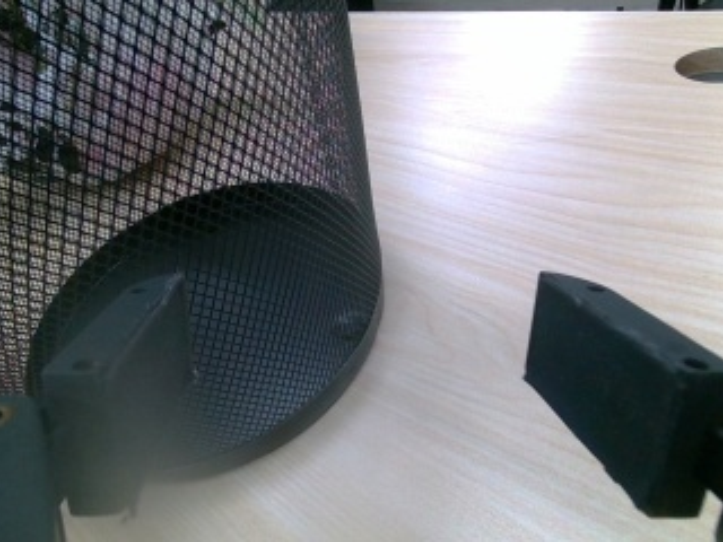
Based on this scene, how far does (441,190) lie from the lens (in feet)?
0.983

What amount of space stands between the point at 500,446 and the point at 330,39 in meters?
0.157

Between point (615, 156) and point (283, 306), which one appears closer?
point (283, 306)

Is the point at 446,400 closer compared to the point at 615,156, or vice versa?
the point at 446,400

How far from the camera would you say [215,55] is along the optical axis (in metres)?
0.129

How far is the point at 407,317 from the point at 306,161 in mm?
102

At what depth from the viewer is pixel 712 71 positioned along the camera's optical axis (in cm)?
35.4

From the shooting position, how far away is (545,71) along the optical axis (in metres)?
0.376

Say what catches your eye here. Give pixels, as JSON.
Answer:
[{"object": "diamond mesh", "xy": [132, 193]}]

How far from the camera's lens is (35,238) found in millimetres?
129

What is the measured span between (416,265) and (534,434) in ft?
0.336

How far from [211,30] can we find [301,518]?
0.164m

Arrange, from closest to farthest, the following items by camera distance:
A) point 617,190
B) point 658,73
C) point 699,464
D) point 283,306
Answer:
point 699,464 → point 283,306 → point 617,190 → point 658,73

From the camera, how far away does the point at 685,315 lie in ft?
0.696

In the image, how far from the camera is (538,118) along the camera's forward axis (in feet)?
1.093

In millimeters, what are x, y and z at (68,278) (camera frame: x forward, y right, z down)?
(128, -80, 2)

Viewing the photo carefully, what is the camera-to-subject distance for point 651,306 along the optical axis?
8.59 inches

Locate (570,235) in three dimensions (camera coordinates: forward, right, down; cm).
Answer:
(25.5, 10.3, -1.7)
